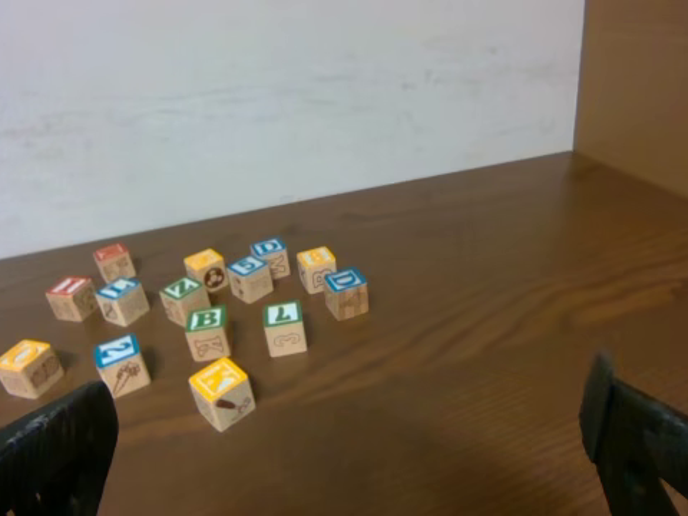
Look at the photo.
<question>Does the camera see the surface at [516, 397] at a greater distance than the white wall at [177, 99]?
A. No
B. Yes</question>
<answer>A</answer>
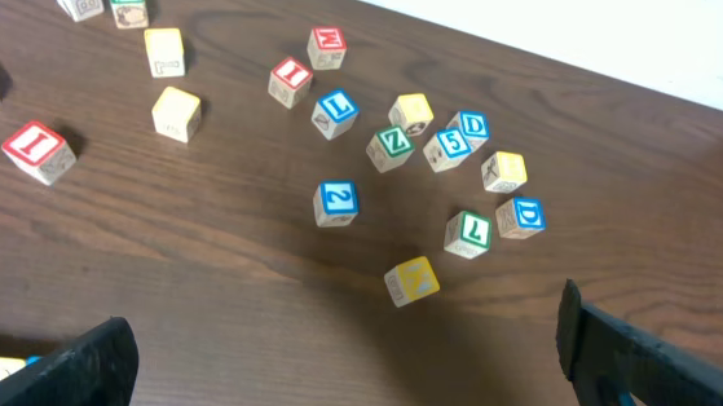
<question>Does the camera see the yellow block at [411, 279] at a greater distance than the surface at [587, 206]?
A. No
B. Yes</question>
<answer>A</answer>
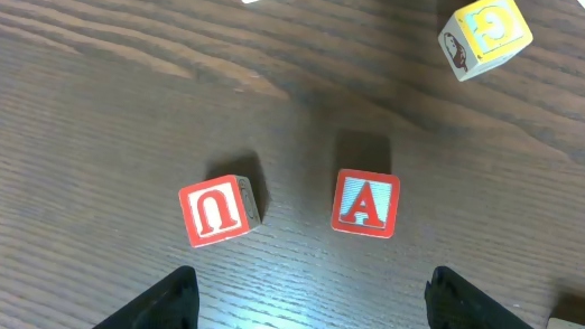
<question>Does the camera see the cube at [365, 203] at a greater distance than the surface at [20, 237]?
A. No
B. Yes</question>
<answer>A</answer>
